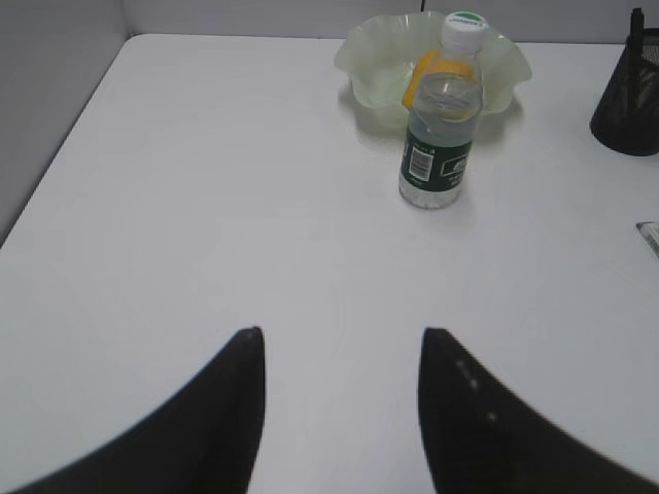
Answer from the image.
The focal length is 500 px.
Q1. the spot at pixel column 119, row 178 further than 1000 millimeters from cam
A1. No

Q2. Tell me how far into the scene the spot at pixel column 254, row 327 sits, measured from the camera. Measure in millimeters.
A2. 392 millimeters

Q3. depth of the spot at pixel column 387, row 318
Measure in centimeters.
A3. 39.9 centimeters

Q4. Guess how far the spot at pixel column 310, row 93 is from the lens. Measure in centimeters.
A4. 60.5 centimeters

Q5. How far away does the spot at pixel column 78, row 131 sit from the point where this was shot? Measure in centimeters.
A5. 55.1 centimeters

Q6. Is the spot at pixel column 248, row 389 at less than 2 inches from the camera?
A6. No

